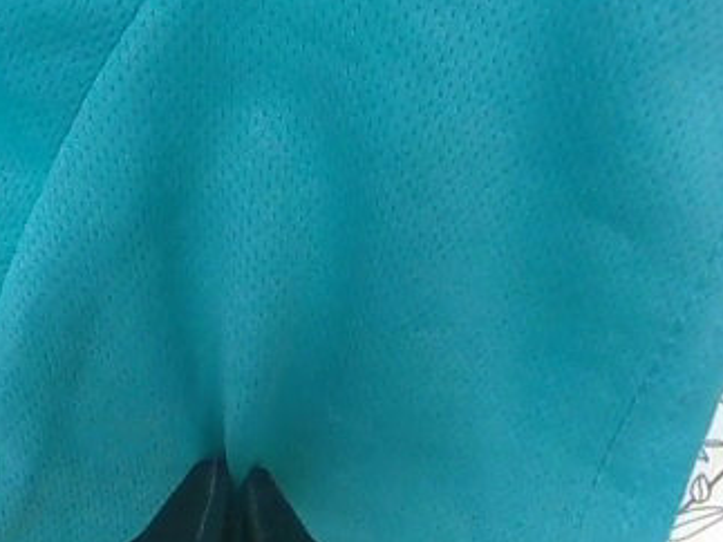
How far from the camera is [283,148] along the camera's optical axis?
12.2 centimetres

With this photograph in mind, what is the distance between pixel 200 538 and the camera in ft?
0.345

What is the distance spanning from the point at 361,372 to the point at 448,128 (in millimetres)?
39

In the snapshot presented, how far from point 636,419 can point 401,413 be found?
3.7 centimetres

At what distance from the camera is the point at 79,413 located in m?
0.136

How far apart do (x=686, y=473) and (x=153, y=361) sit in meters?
0.089

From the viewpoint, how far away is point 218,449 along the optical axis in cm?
14.0

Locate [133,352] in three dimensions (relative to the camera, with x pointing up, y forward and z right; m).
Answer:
(-0.013, 0.133, -0.035)

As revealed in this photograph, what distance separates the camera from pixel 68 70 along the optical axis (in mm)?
114

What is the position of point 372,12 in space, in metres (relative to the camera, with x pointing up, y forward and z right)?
(0.032, 0.115, 0.001)

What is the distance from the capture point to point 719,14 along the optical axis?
11.7cm

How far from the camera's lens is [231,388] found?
135 millimetres

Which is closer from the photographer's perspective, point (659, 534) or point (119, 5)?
point (119, 5)

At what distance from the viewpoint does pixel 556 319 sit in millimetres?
136

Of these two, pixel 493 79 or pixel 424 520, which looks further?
pixel 424 520

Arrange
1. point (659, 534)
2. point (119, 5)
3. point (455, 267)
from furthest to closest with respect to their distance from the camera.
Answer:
point (659, 534) > point (455, 267) > point (119, 5)

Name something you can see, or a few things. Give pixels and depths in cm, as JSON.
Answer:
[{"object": "fabric", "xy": [258, 166], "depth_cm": 12.2}]

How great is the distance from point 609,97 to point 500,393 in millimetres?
46
